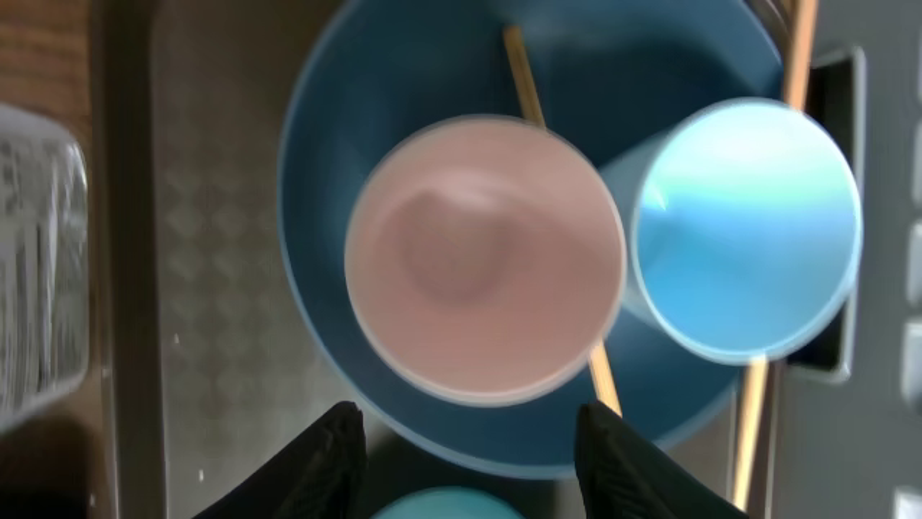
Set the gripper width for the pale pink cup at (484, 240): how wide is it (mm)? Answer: Roughly 76 millimetres
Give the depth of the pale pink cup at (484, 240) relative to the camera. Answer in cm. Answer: Roughly 13.6 centimetres
